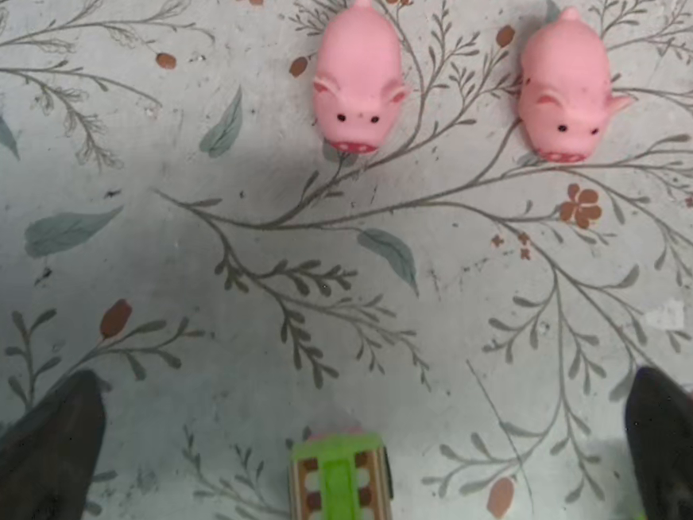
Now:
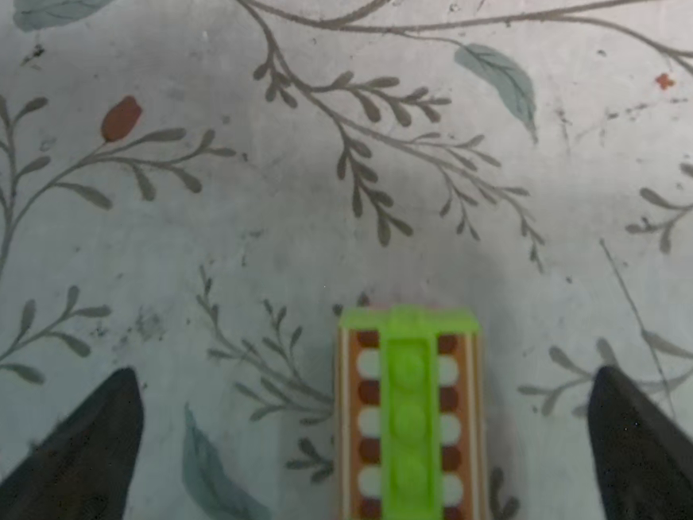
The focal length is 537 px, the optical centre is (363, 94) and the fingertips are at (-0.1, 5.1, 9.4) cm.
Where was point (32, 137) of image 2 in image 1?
[45, 342]
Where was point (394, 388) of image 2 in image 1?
[330, 495]
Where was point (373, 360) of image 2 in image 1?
[315, 478]
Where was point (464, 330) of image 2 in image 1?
[371, 447]
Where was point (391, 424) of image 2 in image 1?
out of view
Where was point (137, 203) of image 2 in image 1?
[132, 384]
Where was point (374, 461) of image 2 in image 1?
out of view
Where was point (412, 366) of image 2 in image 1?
[340, 478]
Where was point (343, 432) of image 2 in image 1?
out of view
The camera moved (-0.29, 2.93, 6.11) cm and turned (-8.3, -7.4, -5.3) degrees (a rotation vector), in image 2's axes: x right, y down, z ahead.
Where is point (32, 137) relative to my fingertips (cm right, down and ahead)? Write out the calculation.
Same point in image 1: (45, 342)
Lens distortion: small
Corrected for the turn = (45, 342) rotated by (8.3, 7.4, 5.3) degrees = (130, 217)
Shift in x = 130 - 32 = 98 px
Pixels from centre = 130 - 363 = -233 px
Depth = (focal length · move right - pixels from centre · move ahead) / shift = (537 · (-0.29) - (-233) · 6.11) / 98 = (-155.73 - (-1423.63)) / 98 = 1267.9 / 98 = 12.9 cm
Right of the camera = (x - centre x) · depth / focal length = (32 - 363) · 12.9 / 537 = -8.0 cm
Down from the camera = (y - centre y) · depth / focal length = (137 - 94) · 12.9 / 537 = 1.0 cm
From the fingertips = (right, down, depth) - fingertips = (-8.0, 1.0, 12.9) - (-0.1, 5.1, 9.4) = (-7.9, -4.1, 3.5) cm
Is that point where the fingertips would close? no
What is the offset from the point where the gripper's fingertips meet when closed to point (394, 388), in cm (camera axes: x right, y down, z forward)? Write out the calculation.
Same point in image 1: (330, 495)
Lens distortion: small, but non-square pixels can throw off triangulation
Depth by eye ≈ 8.8 cm
Right of the camera ≈ 0.5 cm
Down from the camera ≈ 4.5 cm
From the fingertips = (right, down, depth) - fingertips = (0.5, 4.5, 8.8) - (-0.1, 5.1, 9.4) = (0.6, -0.6, -0.6) cm
Is that point where the fingertips would close? yes
